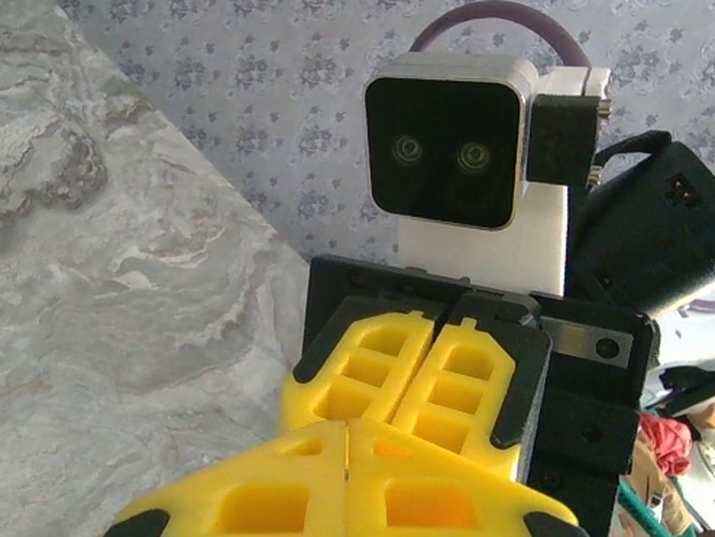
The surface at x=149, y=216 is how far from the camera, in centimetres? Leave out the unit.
56.9
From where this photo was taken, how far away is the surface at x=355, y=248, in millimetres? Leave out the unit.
771
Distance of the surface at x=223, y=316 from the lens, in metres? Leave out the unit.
0.570
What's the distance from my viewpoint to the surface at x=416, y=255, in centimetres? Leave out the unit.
17.8
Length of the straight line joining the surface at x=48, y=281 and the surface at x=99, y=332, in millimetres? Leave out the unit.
57
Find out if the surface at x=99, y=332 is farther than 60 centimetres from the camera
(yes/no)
no
